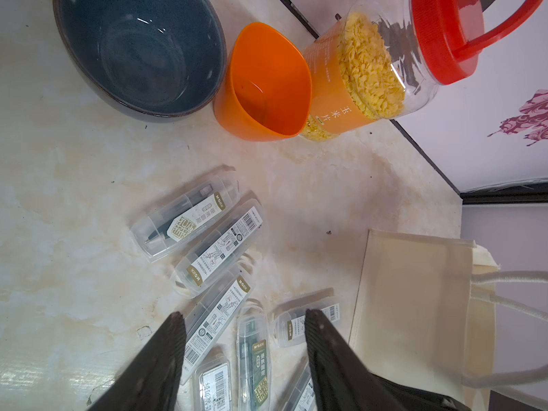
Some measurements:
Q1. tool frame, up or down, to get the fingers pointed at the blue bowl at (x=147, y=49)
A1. up

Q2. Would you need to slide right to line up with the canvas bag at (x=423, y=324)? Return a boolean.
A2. true

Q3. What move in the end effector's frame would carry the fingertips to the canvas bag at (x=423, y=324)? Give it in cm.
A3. right 26.3 cm, down 21.7 cm and forward 15.7 cm

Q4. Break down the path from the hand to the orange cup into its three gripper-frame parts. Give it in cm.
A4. right 2.8 cm, up 4.9 cm and forward 29.1 cm

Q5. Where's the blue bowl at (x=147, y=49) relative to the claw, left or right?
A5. left

